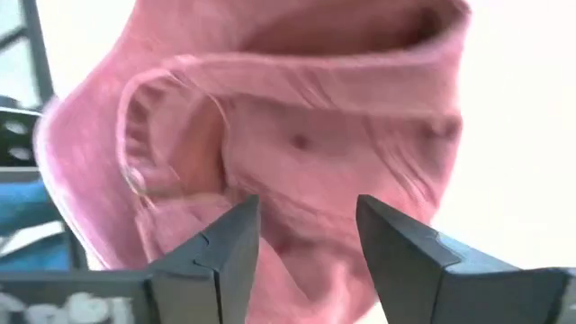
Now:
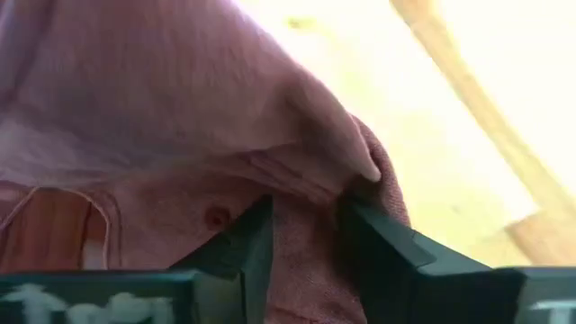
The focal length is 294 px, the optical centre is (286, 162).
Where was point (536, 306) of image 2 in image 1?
on the gripper
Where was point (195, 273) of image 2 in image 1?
on the gripper
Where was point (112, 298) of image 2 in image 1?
on the gripper
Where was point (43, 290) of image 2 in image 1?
on the gripper
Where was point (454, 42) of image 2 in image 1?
out of view
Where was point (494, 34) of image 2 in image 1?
out of view
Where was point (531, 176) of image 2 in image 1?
out of view
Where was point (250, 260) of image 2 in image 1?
on the gripper
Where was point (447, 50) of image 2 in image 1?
out of view
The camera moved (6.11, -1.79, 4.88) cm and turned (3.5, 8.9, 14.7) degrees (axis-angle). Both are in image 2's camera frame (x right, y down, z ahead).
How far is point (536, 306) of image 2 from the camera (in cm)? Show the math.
In image 1: it moves with the camera, so can't triangulate
Depth by eye ≈ 3.6 cm
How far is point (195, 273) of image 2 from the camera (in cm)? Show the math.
In image 1: it moves with the camera, so can't triangulate
Depth by eye ≈ 3.5 cm
